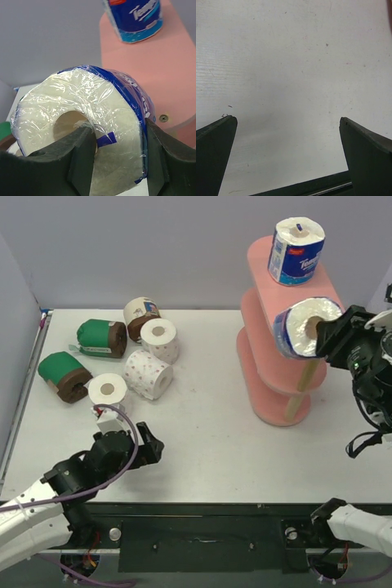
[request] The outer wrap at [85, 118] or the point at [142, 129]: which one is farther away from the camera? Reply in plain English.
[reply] The more distant is the outer wrap at [85, 118].
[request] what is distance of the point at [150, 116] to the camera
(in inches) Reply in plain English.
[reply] Maybe 5.7in.
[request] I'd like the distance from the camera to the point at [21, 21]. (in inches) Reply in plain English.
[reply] The depth is 27.3in.
